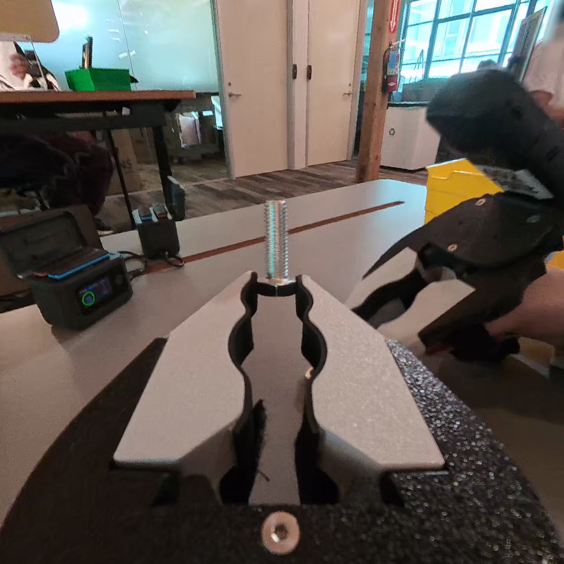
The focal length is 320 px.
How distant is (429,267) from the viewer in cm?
23.5

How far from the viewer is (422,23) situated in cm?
495.0

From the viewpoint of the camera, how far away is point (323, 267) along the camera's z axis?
40.3 cm

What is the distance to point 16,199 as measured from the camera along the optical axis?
10.186ft

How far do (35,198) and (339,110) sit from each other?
4.027 m

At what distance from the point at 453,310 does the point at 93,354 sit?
26.8cm

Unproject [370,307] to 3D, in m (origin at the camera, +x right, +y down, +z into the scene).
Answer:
(0.064, 0.021, 0.233)

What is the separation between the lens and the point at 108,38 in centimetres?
307.5

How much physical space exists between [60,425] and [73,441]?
180 mm

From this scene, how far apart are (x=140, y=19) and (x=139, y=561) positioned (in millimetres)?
4181

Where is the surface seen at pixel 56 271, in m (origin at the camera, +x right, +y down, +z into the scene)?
(-0.195, -0.007, 0.278)

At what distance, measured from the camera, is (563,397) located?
0.218 meters

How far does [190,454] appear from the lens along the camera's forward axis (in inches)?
2.41

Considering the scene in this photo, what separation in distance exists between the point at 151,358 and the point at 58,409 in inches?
7.24

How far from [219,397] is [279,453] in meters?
0.131

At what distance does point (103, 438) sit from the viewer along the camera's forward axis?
0.210 ft

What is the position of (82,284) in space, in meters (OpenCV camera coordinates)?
(-0.176, 0.004, 0.281)

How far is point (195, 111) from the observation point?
3902 millimetres

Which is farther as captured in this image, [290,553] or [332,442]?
[332,442]
